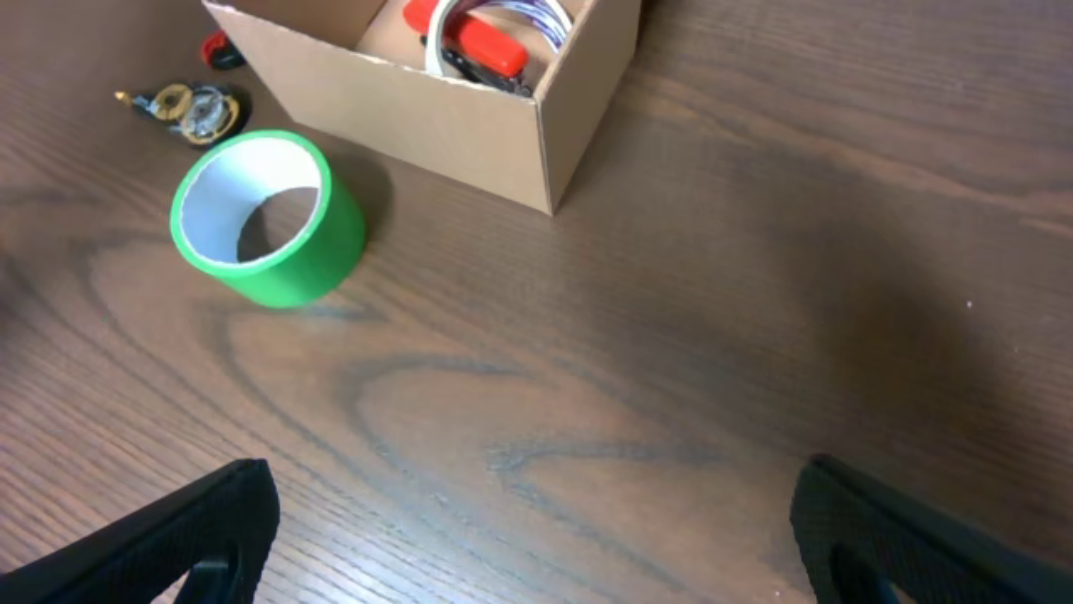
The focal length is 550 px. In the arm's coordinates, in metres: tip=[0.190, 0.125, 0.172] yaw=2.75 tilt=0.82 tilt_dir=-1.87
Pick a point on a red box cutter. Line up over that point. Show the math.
Red box cutter: pixel (487, 44)
Spot straight below the gripper: (569, 513)
Error right in the picture ≈ -0.041 m
Error up in the picture ≈ 0.255 m
Picture right, in the arm's axes = (cos(yaw), sin(yaw)) = (cos(2.75), sin(2.75)) = (-0.924, 0.382)
Picture up, in the arm's axes = (-sin(yaw), cos(yaw)) = (-0.382, -0.924)
Move = error right × picture right + error up × picture up = -0.041 × (-0.924, 0.382) + 0.255 × (-0.382, -0.924) = (-0.060, -0.251) m
New position = tip + move = (0.190, 0.125) + (-0.060, -0.251) = (0.130, -0.126) m
Distance to move = √((-0.060)² + (-0.251)²) = 0.258 m
Lined up to begin with (within 0.02 m)? 0.258 ≥ 0.02, so no
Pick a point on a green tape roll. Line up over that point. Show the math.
Green tape roll: pixel (265, 161)
Spot straight below the gripper: (569, 513)
Error right in the picture ≈ -0.172 m
Error up in the picture ≈ 0.189 m
Picture right, in the arm's axes = (cos(yaw), sin(yaw)) = (cos(2.75), sin(2.75)) = (-0.924, 0.382)
Picture up, in the arm's axes = (-sin(yaw), cos(yaw)) = (-0.382, -0.924)
Move = error right × picture right + error up × picture up = -0.172 × (-0.924, 0.382) + 0.189 × (-0.382, -0.924) = (0.087, -0.240) m
New position = tip + move = (0.190, 0.125) + (0.087, -0.240) = (0.277, -0.115) m
Distance to move = √(0.087² + (-0.240)²) = 0.255 m
Lined up to begin with (within 0.02 m)? 0.255 ≥ 0.02, so no
